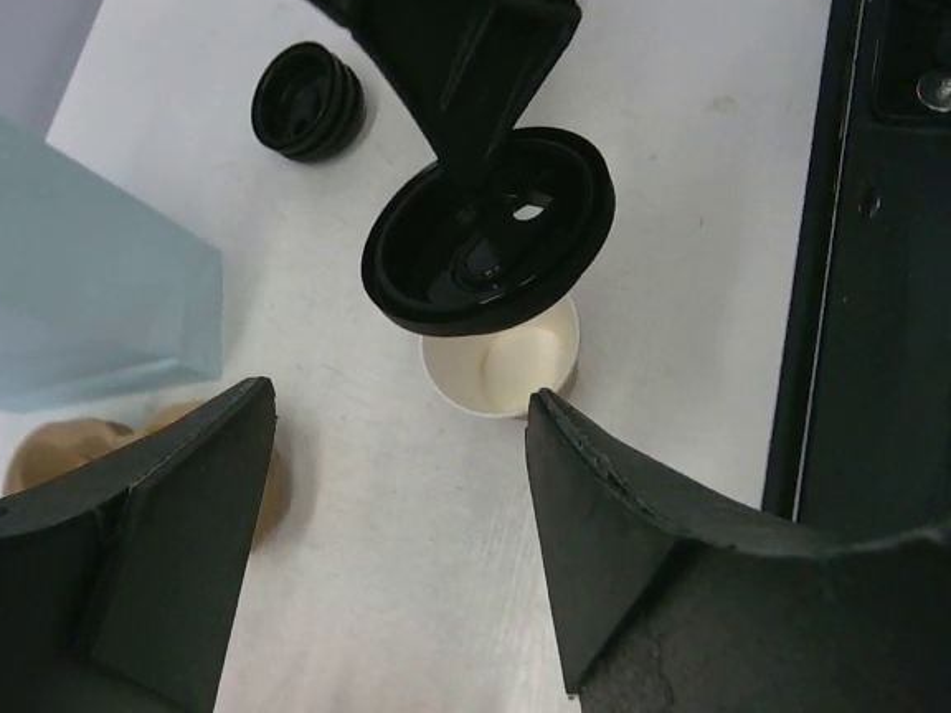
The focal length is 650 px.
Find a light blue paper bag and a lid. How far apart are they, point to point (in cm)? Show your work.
Light blue paper bag: pixel (47, 291), depth ≈ 36.9 cm
Lid: pixel (464, 259), depth ≈ 23.6 cm
Gap across the image ≈ 23.0 cm
Depth gap = 36.9 − 23.6 = 13.3 cm
Total distance = √(gap across the image² + depth gap²) = √(23.0² + 13.3²) = 26.6 cm
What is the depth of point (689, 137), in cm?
43.5
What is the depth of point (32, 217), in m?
0.367
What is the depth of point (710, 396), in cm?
38.5
